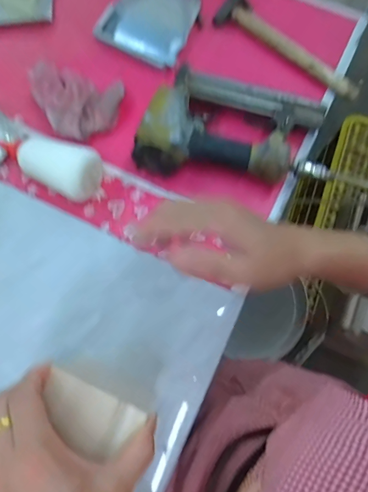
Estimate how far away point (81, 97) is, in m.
0.444
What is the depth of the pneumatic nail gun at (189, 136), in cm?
44.3
